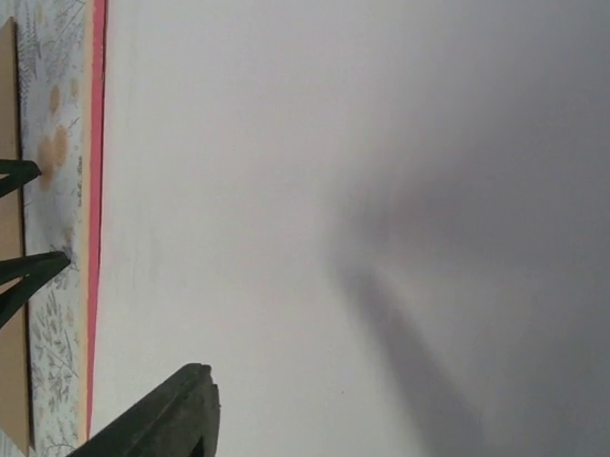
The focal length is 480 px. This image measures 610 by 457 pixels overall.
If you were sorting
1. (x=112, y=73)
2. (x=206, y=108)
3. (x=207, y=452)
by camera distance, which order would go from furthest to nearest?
(x=112, y=73) → (x=206, y=108) → (x=207, y=452)

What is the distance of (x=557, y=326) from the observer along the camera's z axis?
112mm

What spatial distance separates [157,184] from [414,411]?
178mm

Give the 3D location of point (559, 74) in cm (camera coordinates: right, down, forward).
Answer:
(6.1, -3.7, 10.9)

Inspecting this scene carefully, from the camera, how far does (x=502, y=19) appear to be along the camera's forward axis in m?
0.118

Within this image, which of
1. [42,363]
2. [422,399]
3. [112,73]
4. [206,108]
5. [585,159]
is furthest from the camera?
[42,363]

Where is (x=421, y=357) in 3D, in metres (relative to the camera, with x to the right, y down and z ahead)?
(0.035, 0.039, 0.141)

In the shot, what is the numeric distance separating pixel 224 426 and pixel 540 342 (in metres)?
0.154

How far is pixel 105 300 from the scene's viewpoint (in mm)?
315

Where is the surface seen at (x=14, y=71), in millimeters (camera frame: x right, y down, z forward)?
(-268, -146, 448)

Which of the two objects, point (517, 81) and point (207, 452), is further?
point (517, 81)

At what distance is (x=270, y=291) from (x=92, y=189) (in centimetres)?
17.7

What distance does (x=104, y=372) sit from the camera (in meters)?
0.322

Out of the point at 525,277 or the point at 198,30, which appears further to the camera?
the point at 198,30

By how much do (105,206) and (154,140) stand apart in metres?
0.077

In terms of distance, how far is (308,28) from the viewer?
6.68 inches

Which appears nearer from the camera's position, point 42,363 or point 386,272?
point 386,272

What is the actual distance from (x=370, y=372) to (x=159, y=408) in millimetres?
97

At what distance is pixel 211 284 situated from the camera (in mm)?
223

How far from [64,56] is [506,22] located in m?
0.340

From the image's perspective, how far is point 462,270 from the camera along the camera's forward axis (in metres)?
0.130

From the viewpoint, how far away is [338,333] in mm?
166

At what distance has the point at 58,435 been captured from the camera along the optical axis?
40.1cm
